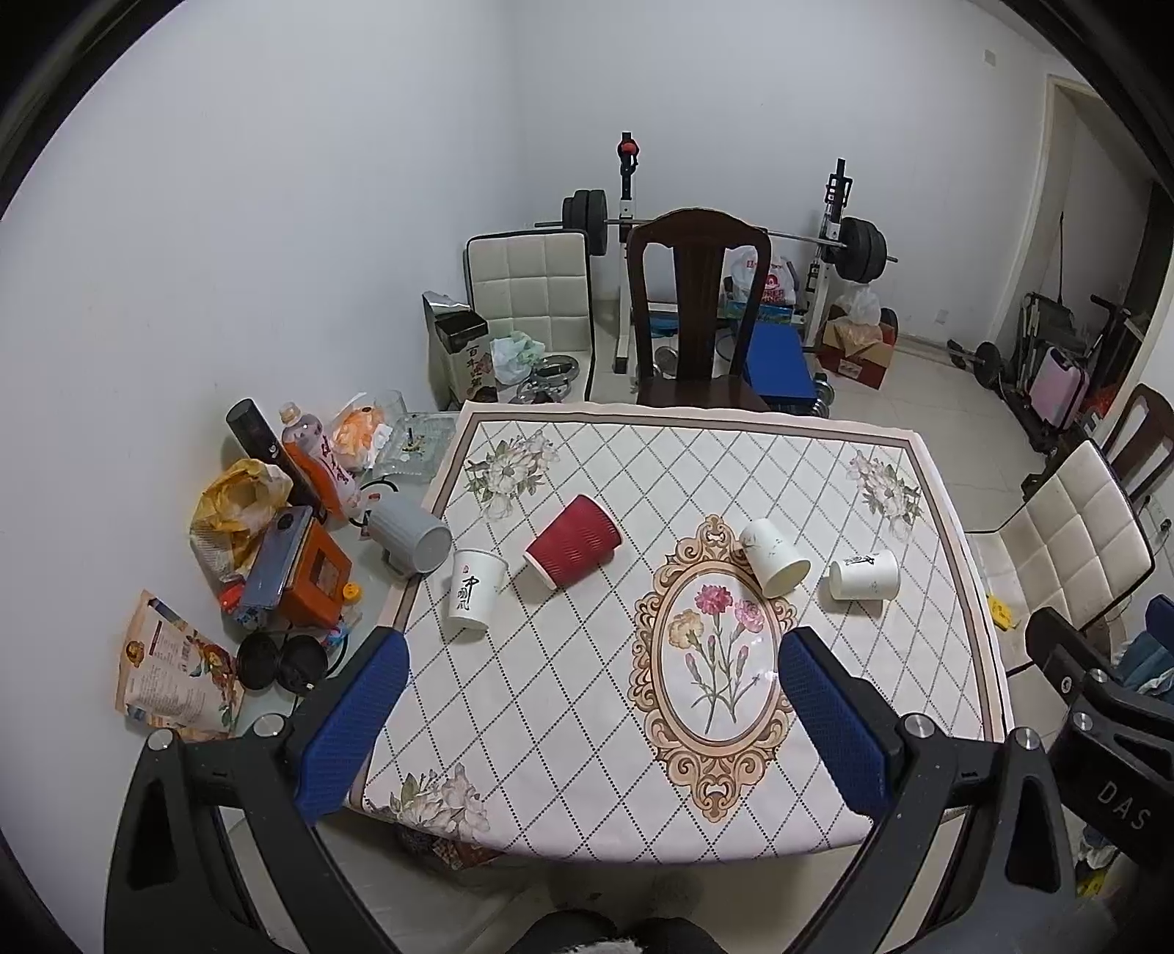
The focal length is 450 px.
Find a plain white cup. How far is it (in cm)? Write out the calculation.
Pixel: (478, 571)
Edge pixels: (470, 628), (483, 550)
Size in pixels = sqrt((483 - 470)^2 + (628 - 550)^2) = 79 px
Real size: about 10.2 cm
Depth = focal length * real size / size in pixels = 450 * 10.2 / 79 = 58.1 cm
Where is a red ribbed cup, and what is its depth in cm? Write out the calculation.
Pixel: (580, 538)
Edge pixels: (541, 577), (605, 513)
Size in pixels = sqrt((605 - 541)^2 + (577 - 513)^2) = 91 px
Real size: about 11.6 cm
Depth = focal length * real size / size in pixels = 450 * 11.6 / 91 = 57.4 cm
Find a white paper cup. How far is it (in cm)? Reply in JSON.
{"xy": [780, 568], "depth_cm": 53.3}
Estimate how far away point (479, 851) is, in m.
0.609
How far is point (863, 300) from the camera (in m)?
1.824
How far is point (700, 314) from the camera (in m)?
1.278
